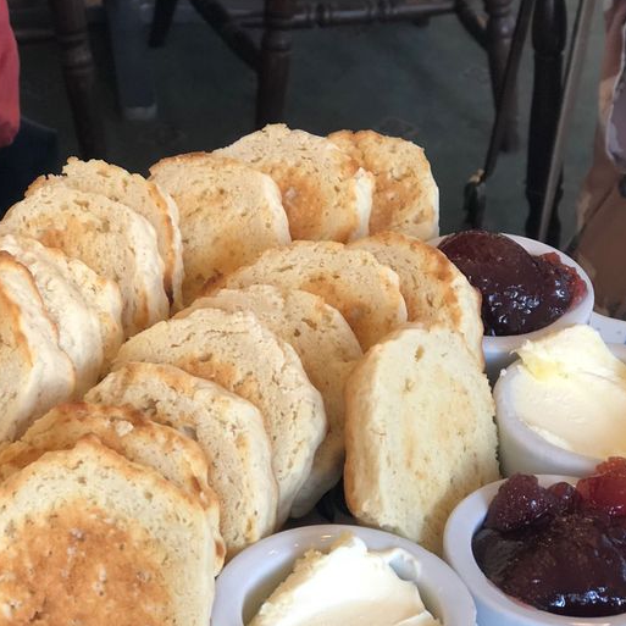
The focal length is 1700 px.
Compute the depth of the clotted cream at <345, 619> in camera coordinates. Measure in m. Tell me briefly.
About 0.423m from the camera.
